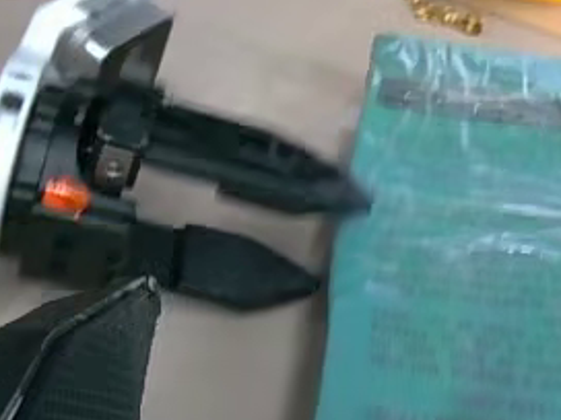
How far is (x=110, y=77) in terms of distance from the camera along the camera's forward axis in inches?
9.85

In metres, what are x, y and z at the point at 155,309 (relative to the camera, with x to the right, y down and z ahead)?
(-0.016, 0.013, 0.108)

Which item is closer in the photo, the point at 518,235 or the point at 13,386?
the point at 13,386

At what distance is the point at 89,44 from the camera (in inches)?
9.54

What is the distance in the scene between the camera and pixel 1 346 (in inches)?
3.05

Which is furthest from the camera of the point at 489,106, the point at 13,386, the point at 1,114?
the point at 489,106

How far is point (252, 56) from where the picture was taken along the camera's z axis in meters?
0.41

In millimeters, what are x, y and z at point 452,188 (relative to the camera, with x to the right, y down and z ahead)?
(62, -8, 290)

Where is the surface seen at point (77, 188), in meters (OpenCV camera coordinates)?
(-0.056, -0.006, 0.232)

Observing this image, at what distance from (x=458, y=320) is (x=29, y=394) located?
0.19m

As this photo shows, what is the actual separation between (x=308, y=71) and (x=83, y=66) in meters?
0.18

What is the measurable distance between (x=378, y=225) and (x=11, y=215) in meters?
0.11

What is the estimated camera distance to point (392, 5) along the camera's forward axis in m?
0.48

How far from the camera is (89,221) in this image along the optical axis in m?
0.23

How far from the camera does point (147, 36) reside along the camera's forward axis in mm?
265

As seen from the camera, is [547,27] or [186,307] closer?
[186,307]

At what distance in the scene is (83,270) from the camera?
248 millimetres

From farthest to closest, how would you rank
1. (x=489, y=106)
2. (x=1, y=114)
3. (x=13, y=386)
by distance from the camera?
1. (x=489, y=106)
2. (x=1, y=114)
3. (x=13, y=386)

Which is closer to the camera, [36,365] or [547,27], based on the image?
[36,365]

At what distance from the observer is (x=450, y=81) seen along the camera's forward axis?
349 mm

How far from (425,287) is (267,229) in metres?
0.08

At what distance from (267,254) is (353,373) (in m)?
0.07

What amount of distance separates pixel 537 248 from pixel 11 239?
0.16 meters
